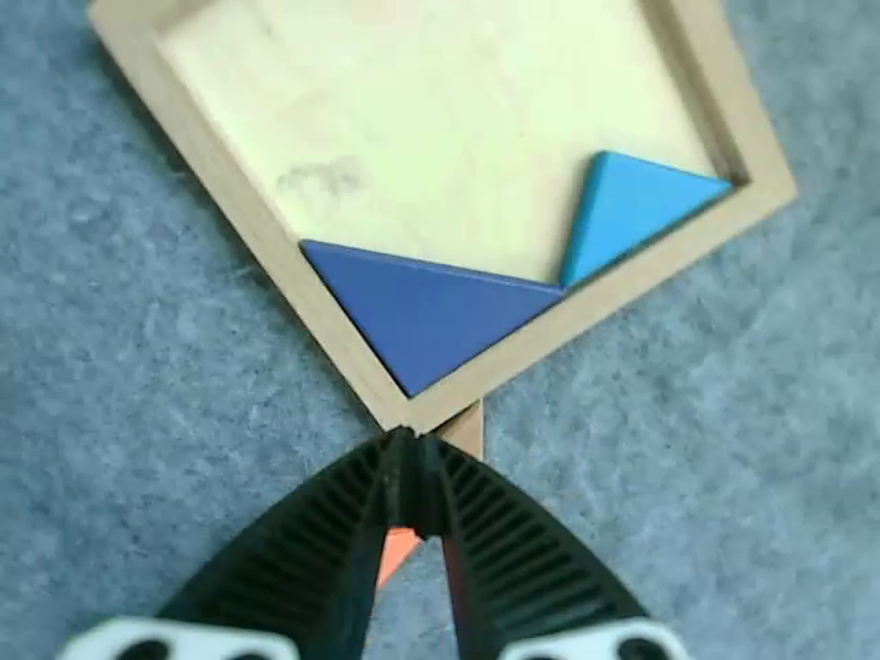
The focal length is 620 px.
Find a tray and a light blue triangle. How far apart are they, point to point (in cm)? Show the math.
Tray: at (208, 153), depth ≈ 14.2 cm
Light blue triangle: at (626, 206), depth ≈ 16.0 cm
Offset in the image plane ≈ 10.1 cm
Depth offset = 16.0 - 14.2 = 1.8 cm
Total distance = √(offset in the image plane² + depth offset²) = √(10.1² + 1.8²) = 10.3 cm
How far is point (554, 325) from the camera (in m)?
0.163
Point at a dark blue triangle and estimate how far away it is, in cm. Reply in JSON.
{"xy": [428, 314], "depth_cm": 15.8}
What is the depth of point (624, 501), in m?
0.183
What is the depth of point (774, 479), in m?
0.187
